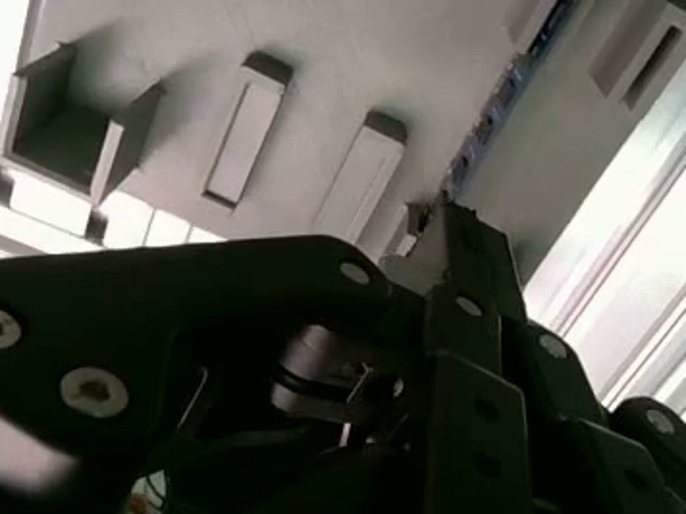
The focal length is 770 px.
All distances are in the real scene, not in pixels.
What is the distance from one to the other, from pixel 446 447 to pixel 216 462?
0.100 feet

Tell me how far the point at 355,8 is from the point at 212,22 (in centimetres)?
5.0

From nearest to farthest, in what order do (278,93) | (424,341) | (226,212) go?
(424,341) < (278,93) < (226,212)

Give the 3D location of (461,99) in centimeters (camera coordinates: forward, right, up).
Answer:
(27.9, 4.3, 5.7)

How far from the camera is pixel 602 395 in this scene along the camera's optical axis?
0.343m

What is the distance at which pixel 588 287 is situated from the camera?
1.037ft

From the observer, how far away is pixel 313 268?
0.115 metres

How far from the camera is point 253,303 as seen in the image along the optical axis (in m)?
0.103

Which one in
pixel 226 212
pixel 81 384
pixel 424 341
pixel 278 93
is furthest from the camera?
pixel 226 212

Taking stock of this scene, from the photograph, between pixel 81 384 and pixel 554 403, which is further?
pixel 554 403

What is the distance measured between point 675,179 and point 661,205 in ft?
0.037

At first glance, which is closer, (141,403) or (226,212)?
(141,403)

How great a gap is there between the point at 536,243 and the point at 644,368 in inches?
3.38

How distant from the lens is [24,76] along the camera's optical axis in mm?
257

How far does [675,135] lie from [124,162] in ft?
0.666

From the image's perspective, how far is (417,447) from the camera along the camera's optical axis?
3.52 inches

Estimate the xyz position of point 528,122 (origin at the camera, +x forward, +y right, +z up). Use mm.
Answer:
(280, 69, 49)

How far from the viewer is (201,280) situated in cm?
10.3

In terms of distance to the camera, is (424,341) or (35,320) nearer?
(35,320)

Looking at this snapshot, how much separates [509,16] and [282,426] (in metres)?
0.198

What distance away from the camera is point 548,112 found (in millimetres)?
277

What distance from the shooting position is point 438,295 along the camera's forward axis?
12.4 centimetres

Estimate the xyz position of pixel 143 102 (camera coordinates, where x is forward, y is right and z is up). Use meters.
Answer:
(0.281, -0.070, 0.054)
